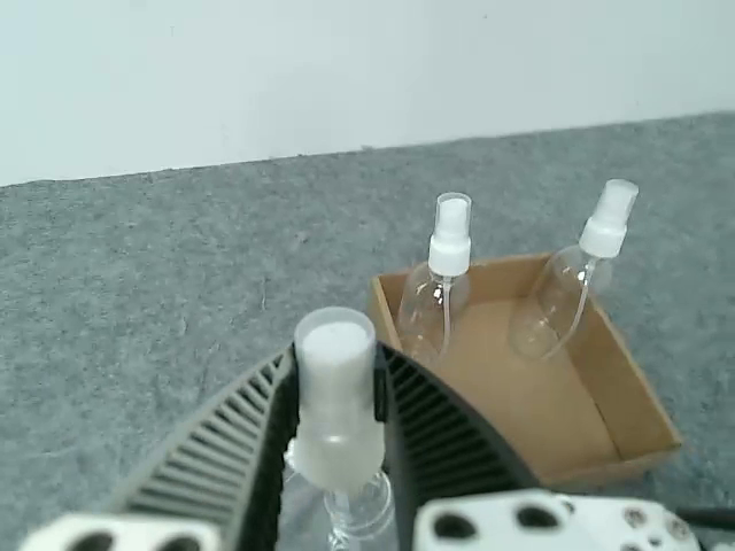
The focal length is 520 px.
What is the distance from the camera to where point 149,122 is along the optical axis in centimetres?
43.2

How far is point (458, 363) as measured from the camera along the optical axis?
347mm

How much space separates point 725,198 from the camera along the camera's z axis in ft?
1.545

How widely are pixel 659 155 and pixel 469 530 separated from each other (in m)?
0.534

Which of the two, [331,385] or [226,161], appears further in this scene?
[226,161]

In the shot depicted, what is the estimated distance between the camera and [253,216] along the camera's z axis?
0.416 m

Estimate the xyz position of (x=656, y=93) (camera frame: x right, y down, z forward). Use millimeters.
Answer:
(306, -197, 549)

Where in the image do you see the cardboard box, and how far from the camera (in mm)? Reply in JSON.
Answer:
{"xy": [620, 396], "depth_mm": 320}

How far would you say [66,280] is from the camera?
364mm

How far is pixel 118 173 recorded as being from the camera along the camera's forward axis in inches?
18.06

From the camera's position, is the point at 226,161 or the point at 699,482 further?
the point at 226,161

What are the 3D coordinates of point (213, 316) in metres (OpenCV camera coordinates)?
(-0.106, 0.025, 0.356)

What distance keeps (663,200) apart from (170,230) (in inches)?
16.59

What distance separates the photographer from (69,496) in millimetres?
281

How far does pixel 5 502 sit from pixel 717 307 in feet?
1.582

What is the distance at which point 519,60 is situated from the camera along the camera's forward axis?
18.78 inches

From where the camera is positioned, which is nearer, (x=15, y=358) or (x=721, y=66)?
(x=15, y=358)

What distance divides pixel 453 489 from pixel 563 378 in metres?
0.292
